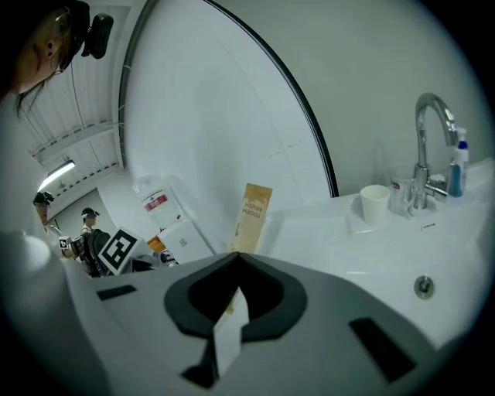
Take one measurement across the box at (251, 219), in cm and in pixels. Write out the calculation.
True size ~ 4.2 cm
Endpoints: (239, 216), (264, 223)
Apparent size = sqrt((264 - 239)**2 + (223 - 216)**2) = 26 px
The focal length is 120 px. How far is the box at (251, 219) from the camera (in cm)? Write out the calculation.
Distance = focal length * true size / apparent size = 120 * 4.2 / 26 = 19.4 cm
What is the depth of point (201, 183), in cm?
64.1
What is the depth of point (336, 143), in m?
0.35
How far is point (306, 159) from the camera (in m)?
0.32
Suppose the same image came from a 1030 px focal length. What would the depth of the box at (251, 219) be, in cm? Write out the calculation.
Distance = focal length * true size / apparent size = 1030 * 4.2 / 26 = 166.4 cm
